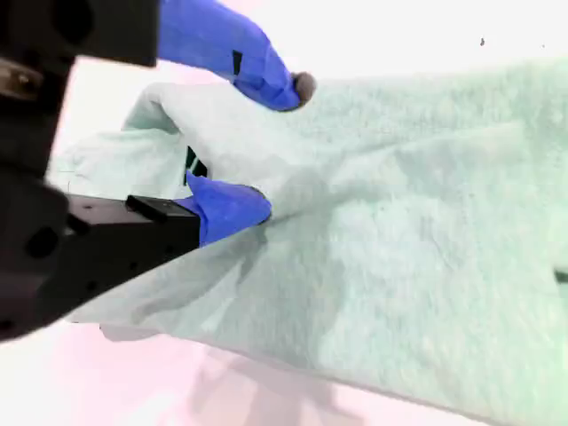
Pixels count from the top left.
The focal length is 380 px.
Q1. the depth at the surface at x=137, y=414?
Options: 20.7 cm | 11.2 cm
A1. 20.7 cm

